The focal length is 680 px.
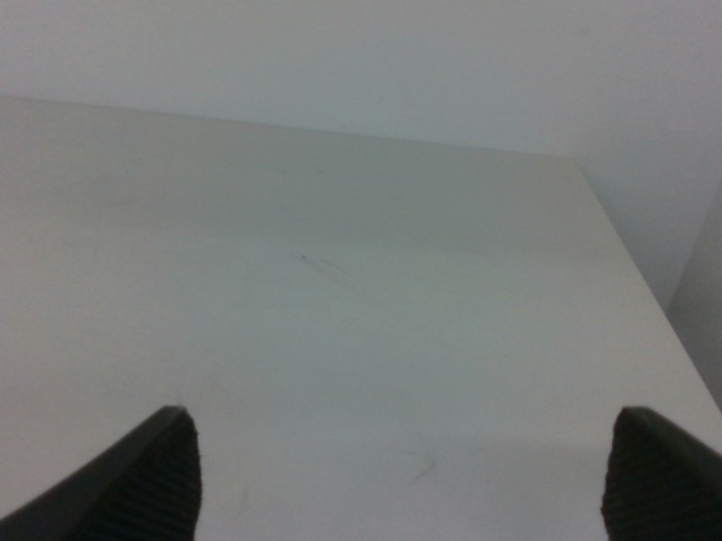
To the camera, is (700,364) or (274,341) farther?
(700,364)

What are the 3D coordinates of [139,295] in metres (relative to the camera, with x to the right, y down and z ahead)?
(-0.130, 0.015, 0.403)

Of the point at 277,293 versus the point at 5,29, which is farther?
the point at 5,29

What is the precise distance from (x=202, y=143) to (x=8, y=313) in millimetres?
266

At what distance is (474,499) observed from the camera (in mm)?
302

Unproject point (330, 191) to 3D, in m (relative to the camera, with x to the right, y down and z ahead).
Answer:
(-0.025, -0.064, 0.549)

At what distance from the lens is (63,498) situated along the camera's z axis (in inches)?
3.35

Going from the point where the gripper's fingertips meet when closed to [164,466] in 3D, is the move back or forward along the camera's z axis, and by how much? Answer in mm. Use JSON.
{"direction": "back", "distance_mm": 17}

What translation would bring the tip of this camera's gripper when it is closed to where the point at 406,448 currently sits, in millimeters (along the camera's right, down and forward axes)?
(13, 53, 205)

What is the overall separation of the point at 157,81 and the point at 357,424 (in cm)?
42.8

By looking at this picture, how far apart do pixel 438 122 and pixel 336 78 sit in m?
0.105

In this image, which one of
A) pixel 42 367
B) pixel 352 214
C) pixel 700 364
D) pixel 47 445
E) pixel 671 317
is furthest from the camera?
pixel 671 317

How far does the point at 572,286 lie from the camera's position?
46.6 cm

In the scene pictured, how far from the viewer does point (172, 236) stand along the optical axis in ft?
1.514

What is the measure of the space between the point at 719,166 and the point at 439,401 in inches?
18.69

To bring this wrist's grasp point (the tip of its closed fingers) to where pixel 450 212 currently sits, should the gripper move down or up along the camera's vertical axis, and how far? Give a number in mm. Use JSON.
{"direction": "up", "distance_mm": 77}

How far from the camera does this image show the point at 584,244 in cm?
52.2

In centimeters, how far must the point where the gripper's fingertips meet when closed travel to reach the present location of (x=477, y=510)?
19.8

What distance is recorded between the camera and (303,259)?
0.456 meters

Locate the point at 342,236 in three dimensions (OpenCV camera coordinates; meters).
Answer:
(-0.013, -0.024, 0.487)

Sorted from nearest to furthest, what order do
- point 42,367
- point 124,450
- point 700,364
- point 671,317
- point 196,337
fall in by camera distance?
point 124,450 → point 42,367 → point 196,337 → point 700,364 → point 671,317

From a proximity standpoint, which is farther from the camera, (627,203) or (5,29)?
(627,203)

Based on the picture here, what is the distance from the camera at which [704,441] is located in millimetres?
354

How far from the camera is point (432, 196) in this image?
562 mm

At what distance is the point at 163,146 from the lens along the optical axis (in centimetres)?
58.5

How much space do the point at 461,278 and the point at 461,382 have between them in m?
0.107

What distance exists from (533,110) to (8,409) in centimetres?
50.5
